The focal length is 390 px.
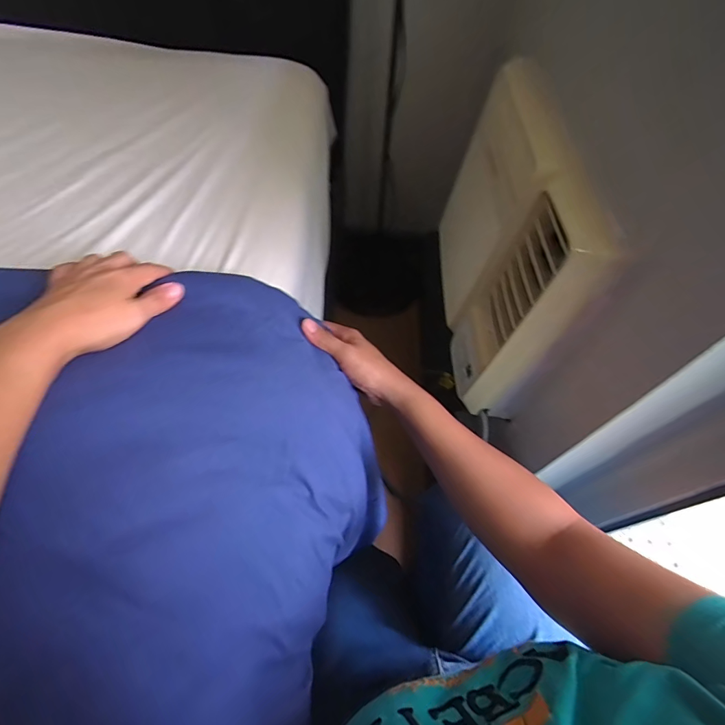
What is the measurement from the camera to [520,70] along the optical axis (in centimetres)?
54.8

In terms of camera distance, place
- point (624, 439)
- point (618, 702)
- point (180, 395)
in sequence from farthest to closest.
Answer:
point (624, 439)
point (180, 395)
point (618, 702)

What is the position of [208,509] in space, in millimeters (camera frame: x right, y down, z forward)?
(-114, 108, 290)

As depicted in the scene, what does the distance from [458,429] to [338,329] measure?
0.557 feet

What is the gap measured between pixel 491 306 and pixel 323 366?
0.278 metres

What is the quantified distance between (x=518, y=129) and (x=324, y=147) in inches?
13.16

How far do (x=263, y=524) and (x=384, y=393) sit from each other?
174 mm

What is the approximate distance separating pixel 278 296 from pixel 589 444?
1.314 ft

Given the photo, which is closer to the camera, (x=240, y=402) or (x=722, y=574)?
(x=240, y=402)

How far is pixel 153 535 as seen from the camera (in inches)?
10.60

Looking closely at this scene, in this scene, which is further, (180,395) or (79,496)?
(180,395)

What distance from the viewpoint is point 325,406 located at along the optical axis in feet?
1.165

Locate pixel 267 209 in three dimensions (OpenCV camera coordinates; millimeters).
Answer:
(-123, -198, 510)

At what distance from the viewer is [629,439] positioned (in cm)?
43.5

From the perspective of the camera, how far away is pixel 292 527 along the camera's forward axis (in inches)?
12.12

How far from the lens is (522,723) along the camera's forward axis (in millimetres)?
229

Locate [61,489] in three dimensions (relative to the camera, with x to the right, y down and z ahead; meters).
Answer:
(-0.191, 0.081, 0.250)

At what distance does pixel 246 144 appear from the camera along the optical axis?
545 millimetres

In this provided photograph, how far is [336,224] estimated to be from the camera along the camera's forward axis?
0.974m

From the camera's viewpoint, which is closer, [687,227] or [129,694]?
[129,694]

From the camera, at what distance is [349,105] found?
0.867 meters

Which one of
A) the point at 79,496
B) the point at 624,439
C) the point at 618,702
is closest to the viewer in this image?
the point at 618,702

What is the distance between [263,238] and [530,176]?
334 mm
